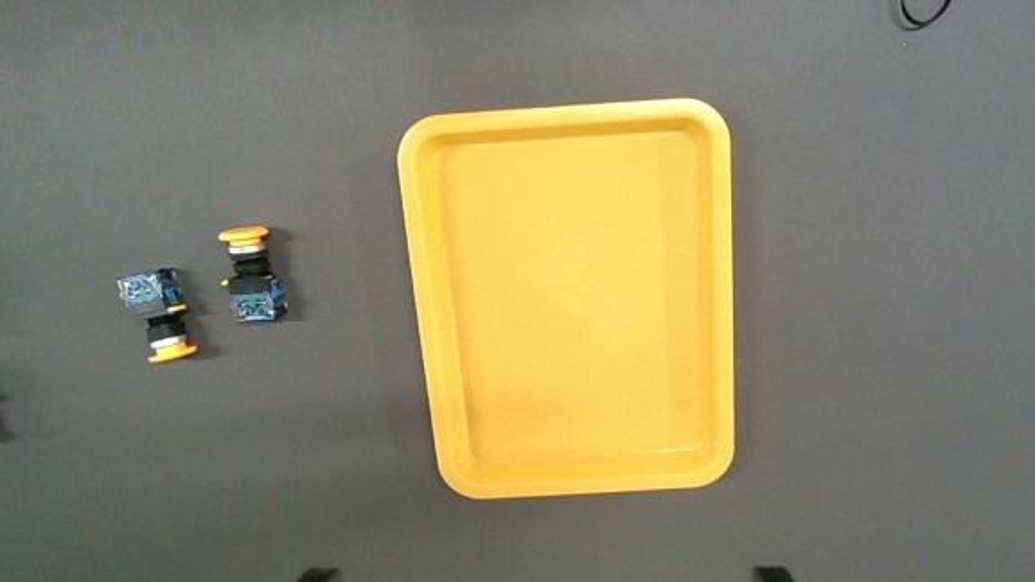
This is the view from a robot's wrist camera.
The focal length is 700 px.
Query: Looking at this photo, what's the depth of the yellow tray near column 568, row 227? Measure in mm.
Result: I'd say 593 mm.
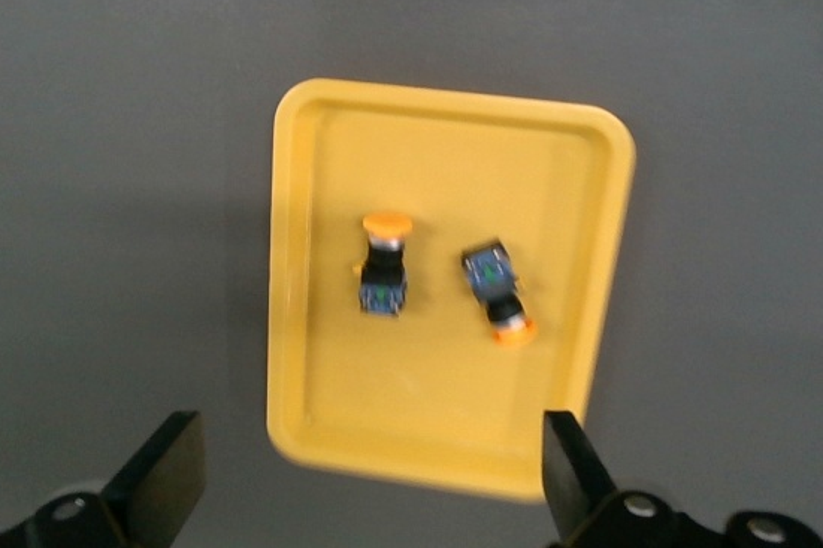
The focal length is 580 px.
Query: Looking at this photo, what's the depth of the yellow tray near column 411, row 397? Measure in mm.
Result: I'd say 516 mm.
